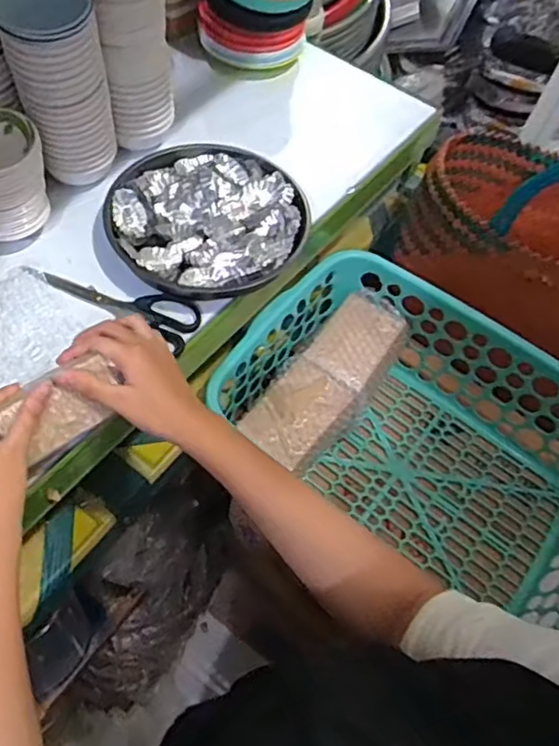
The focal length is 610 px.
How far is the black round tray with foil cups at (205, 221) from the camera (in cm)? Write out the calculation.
Edges: (102, 221), (309, 221)
True size ≈ 22.3 cm
Apparent size = 309 − 102 = 207 px
Depth = focal length × true size ÷ apparent size = 610 × 22.3 ÷ 207 = 65.7 cm
